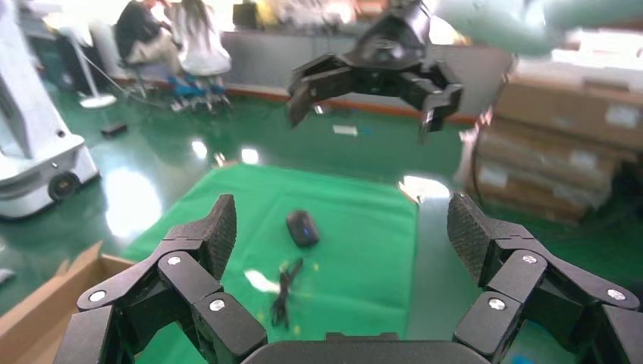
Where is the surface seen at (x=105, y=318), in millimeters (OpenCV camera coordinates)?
(-53, 35, 83)

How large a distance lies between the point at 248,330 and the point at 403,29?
31.4cm

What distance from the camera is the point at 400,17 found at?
311 mm

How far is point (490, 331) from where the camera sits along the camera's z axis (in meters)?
0.08

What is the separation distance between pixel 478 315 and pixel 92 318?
0.10 m

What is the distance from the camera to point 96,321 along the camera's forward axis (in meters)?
0.08

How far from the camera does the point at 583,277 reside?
0.324ft

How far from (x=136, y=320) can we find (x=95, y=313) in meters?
0.01

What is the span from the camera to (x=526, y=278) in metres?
0.10

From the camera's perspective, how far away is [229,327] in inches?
3.15

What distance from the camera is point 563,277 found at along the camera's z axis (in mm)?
100

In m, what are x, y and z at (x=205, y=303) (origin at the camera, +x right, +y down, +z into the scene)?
(-0.030, 0.033, 0.087)

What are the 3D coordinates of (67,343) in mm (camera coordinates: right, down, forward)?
(-58, 38, 78)

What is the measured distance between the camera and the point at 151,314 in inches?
3.97

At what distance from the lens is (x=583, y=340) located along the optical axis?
0.317ft
